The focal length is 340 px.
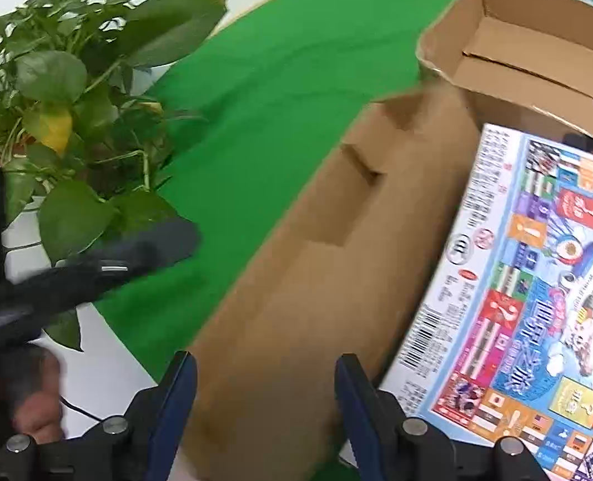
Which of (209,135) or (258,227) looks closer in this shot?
(258,227)

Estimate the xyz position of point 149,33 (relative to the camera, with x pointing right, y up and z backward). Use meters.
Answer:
(-0.121, 0.184, -0.236)

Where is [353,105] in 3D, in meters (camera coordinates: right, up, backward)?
(0.058, 0.133, -0.314)

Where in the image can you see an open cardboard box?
(308, 273)

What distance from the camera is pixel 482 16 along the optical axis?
1.007ft

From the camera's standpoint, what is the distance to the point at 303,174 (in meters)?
0.278

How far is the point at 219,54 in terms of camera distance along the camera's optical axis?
0.514 m

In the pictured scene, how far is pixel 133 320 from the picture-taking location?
9.75 inches

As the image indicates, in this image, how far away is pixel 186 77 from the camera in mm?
497

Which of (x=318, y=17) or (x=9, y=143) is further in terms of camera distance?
(x=318, y=17)

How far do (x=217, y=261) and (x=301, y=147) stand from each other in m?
0.128

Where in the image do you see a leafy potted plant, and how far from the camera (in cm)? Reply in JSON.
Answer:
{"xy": [58, 106], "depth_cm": 22.8}

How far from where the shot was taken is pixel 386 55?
360 mm

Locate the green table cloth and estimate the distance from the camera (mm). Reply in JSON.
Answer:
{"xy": [263, 79], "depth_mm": 402}

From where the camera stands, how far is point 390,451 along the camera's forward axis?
72 millimetres

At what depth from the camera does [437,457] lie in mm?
65

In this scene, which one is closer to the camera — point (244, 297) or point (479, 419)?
point (479, 419)

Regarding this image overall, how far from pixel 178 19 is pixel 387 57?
240 millimetres

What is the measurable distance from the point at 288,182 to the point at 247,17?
1.848 feet

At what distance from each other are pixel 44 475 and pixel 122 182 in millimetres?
323
